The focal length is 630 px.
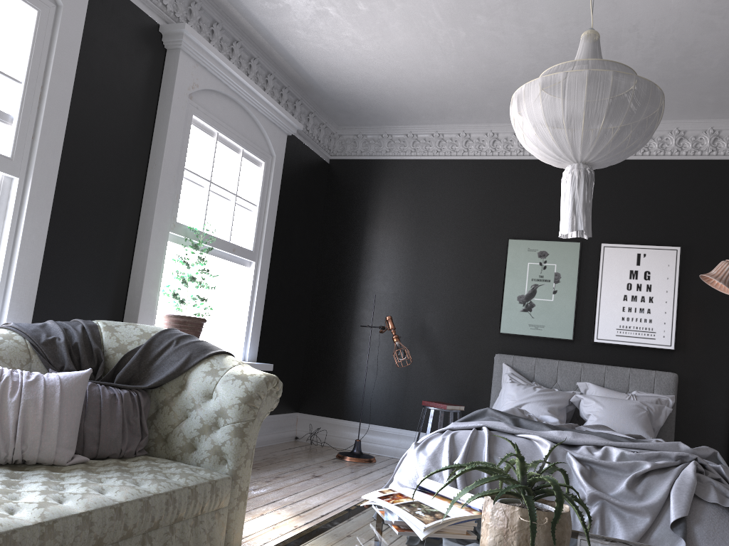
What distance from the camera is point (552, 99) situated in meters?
3.12

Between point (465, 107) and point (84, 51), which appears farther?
point (465, 107)

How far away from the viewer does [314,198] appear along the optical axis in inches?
303

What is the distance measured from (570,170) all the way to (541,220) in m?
3.80

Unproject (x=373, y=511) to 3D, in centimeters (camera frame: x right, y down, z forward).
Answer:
(3, 80, 223)

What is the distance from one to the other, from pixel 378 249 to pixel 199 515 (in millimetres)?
4959

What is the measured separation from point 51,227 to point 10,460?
1.85 metres

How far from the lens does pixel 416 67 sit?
6.09m

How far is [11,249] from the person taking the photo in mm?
3723

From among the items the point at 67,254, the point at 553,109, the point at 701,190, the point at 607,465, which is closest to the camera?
the point at 553,109

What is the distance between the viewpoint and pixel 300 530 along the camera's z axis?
3.87 m

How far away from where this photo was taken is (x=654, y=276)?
6.48 metres

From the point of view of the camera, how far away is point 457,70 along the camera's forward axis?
6.03 m

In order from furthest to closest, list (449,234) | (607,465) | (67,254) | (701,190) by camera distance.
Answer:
(449,234) > (701,190) > (67,254) > (607,465)

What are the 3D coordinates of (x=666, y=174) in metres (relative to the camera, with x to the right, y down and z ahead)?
(3.17, -1.17, 6.63)

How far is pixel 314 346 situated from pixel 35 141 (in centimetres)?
446

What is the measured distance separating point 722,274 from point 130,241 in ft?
16.5

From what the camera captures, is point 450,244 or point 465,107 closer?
point 465,107

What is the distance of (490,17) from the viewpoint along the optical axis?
5.06 m

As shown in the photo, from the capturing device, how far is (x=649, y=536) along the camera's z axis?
12.0ft

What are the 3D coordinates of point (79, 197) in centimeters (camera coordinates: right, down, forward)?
(-194, -60, 429)

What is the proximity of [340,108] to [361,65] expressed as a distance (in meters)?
1.19

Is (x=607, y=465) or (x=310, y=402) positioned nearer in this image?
(x=607, y=465)
